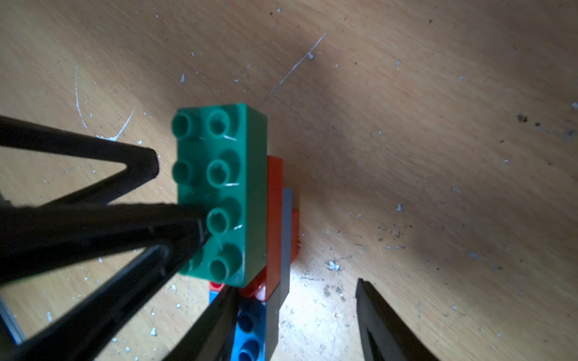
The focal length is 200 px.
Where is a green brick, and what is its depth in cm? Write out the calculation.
Position in the image: (219, 168)
Endpoints: (219, 106), (219, 282)
Size in pixels = 282 - 106 = 176 px
True size ≈ 6.1 cm
Depth = focal length · true size / size in pixels = 200 · 6.1 / 176 = 6.9 cm
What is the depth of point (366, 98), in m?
0.132
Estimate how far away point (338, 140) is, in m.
0.137
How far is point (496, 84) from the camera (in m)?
0.113
